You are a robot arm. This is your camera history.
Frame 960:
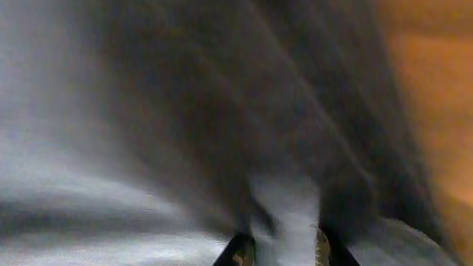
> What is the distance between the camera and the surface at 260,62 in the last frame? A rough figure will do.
about 8 cm
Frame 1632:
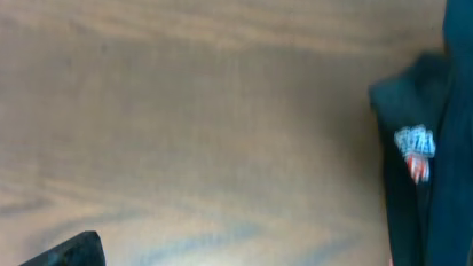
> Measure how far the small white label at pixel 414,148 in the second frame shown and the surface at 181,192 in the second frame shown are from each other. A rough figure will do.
about 21 cm
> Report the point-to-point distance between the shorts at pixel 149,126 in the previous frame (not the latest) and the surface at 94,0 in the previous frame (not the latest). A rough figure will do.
about 3 cm
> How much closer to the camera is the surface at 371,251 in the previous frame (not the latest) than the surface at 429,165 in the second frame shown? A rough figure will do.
20 cm
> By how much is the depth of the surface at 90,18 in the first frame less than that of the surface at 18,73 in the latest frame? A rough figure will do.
34 cm
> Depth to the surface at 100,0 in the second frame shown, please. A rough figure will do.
about 43 cm
